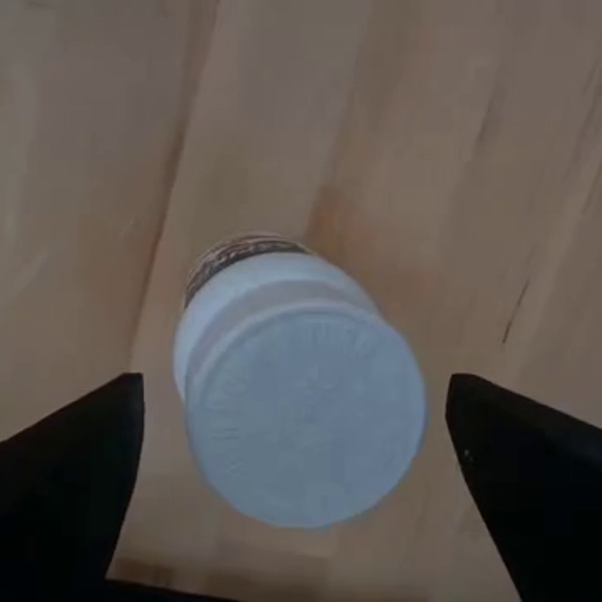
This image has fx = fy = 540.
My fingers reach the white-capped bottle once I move 3 mm to the left, 8 mm up and 14 mm back.
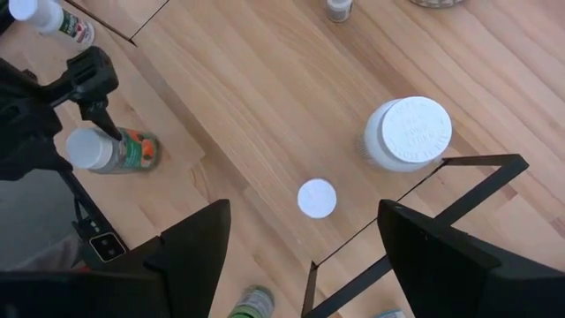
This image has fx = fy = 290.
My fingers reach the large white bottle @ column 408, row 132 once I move 86 mm to the right, 0 mm up and 115 mm forward.
